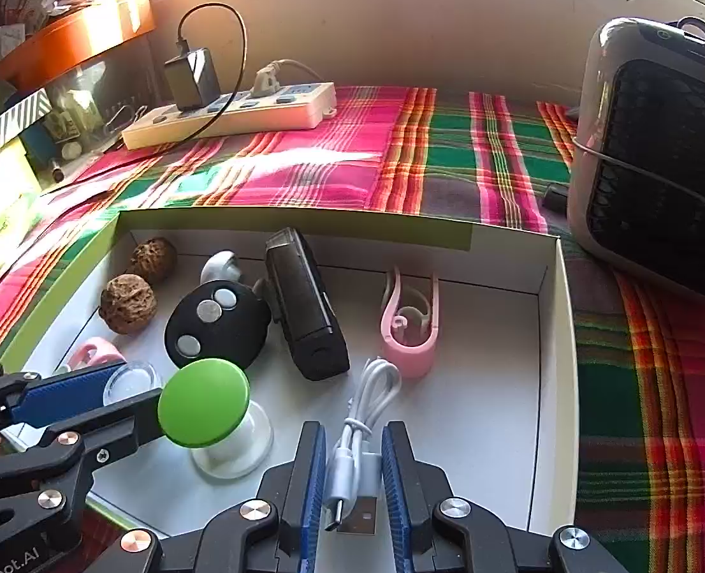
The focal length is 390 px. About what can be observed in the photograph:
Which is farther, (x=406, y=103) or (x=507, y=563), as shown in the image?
(x=406, y=103)

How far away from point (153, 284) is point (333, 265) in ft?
0.34

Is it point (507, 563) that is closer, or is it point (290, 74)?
point (507, 563)

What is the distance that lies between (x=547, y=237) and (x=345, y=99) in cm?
32.3

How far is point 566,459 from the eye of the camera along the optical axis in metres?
0.09

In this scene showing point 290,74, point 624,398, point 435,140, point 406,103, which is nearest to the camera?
point 624,398

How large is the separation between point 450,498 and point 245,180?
25.9cm

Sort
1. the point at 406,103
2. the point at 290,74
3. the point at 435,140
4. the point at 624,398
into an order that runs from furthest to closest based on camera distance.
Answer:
the point at 290,74, the point at 406,103, the point at 435,140, the point at 624,398

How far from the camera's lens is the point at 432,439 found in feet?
0.42

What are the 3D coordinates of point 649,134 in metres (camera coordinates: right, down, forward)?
(0.127, -0.070, 0.125)

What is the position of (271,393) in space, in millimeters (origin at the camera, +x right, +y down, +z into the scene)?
(-32, 42, 149)

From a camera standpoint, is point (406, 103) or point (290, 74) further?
point (290, 74)

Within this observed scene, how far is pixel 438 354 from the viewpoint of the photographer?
0.15m

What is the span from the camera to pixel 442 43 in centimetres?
41.6

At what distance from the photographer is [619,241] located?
16.1cm

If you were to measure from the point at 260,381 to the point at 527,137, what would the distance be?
296mm

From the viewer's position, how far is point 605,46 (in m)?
0.12

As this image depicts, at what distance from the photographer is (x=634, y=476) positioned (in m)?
0.10

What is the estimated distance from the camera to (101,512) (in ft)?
0.28

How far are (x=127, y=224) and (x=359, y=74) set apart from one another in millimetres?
389

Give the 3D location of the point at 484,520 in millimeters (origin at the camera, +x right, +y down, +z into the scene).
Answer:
(28, 48, 68)

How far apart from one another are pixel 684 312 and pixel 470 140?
21.1cm

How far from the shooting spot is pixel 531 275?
0.529ft
